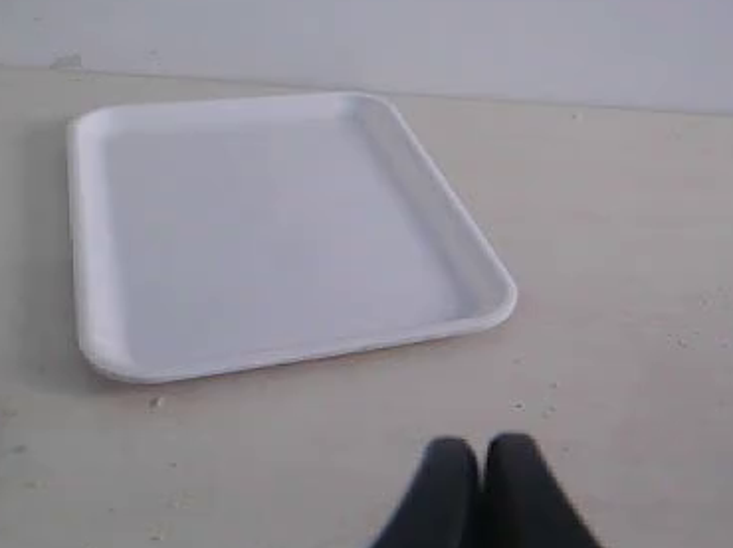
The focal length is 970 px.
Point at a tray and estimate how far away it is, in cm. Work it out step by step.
Location: (264, 232)
Endpoints: (72, 248), (474, 222)
Apparent size = √((474 − 72)² + (248 − 222)²) = 403 px
True size ≈ 19.9 cm
Distance from the camera = focal length × true size / apparent size = 970 × 19.9 / 403 = 47.9 cm
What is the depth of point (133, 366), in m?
0.407
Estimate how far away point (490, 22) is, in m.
0.653
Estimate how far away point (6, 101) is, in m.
0.610
